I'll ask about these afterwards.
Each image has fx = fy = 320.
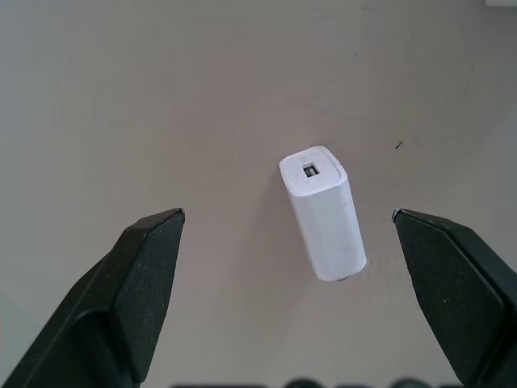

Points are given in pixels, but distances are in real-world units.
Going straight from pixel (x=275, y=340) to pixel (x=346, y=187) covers 0.14 m.
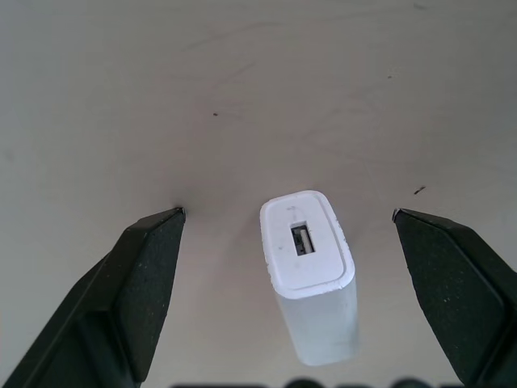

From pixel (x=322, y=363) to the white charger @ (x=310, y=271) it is 0.04 m.
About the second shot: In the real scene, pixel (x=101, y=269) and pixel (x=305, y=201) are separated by 0.06 m, point to point.
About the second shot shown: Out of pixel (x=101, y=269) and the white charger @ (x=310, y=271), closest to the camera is pixel (x=101, y=269).
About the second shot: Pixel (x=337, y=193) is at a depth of 0.11 m.
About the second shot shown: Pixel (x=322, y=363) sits 0.10 m from the camera.
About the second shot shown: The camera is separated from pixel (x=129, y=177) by 0.10 m.
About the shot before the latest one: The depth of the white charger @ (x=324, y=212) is 0.12 m.
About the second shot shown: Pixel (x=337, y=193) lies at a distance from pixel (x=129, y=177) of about 0.07 m.
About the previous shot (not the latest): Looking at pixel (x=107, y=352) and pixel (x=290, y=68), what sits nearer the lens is pixel (x=107, y=352).
